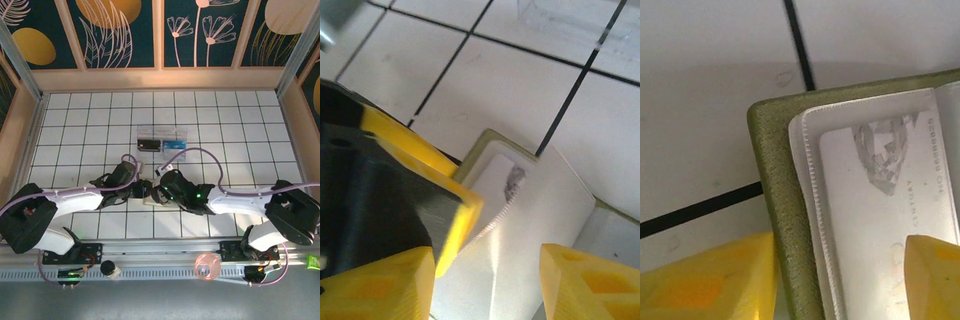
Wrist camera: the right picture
To aim the arm at the olive-green card holder at 780,199, jog it 15 millimetres left and 8 millimetres up.
The axial distance from the jaws to the olive-green card holder at 780,199 is 10 millimetres.
The side of the gripper that the white credit card at 890,189 is on is the right.
